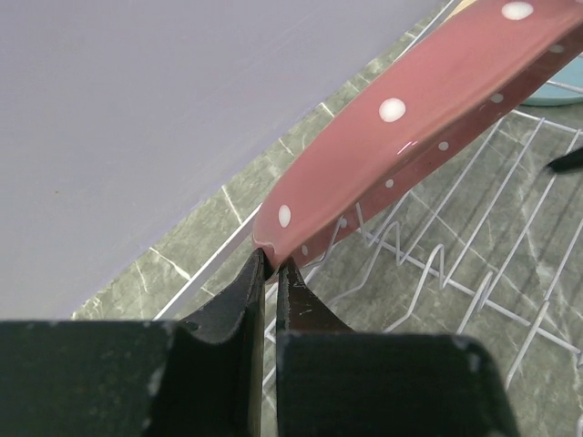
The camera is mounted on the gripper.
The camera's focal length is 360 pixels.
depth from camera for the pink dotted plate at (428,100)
Seen from the camera, the pink dotted plate at (428,100) lies at a depth of 3.5 inches.

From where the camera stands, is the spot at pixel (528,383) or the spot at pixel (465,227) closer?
Of the spot at pixel (528,383) and the spot at pixel (465,227), the one in front from the camera's view is the spot at pixel (528,383).

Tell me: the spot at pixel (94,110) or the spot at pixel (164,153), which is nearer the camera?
Comparing how far the spot at pixel (94,110) and the spot at pixel (164,153) are from the camera, the nearer is the spot at pixel (94,110).

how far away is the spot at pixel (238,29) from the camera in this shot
From where the picture was taken, the spot at pixel (238,29) is about 11.2 inches away.

